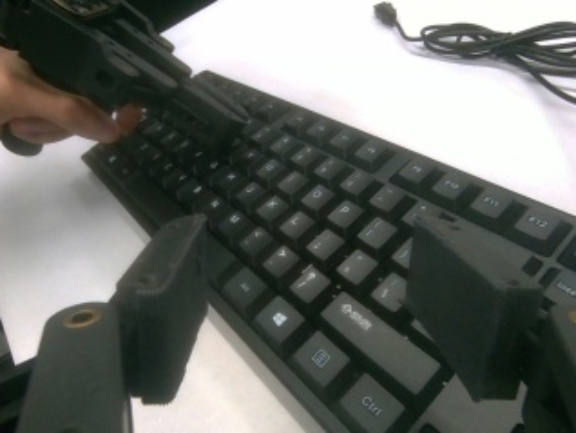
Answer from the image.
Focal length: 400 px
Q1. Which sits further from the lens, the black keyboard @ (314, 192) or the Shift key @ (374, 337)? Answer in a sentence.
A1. In terms of distance to the camera, between the Shift key @ (374, 337) and the black keyboard @ (314, 192) the larger belongs to the black keyboard.

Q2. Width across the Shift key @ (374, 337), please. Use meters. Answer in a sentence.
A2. In reality, the Shift key @ (374, 337) is 0.014 m wide.

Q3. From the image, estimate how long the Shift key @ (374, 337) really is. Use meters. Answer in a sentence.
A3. Judging from the image, the Shift key @ (374, 337) is about 0.043 m long.

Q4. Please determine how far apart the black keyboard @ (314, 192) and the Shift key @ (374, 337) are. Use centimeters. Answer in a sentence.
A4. Measured in 3D, the distance from the black keyboard @ (314, 192) to the Shift key @ (374, 337) is 8.1 cm.

